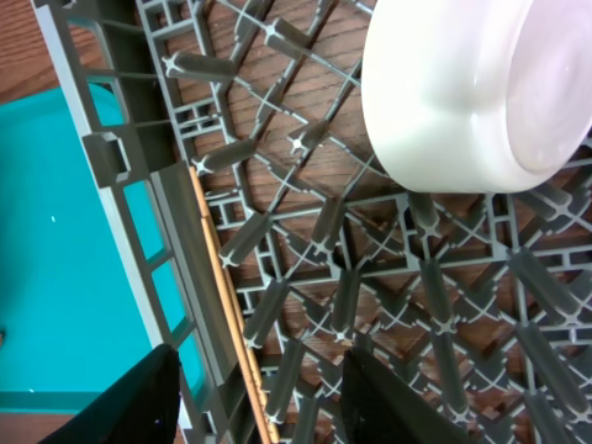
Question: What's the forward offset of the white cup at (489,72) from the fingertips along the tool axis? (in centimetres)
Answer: 6.8 centimeters

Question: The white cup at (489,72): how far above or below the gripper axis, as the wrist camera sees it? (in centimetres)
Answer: 6.1 centimeters up

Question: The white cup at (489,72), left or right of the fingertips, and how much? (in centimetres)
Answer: 7.5 centimeters right

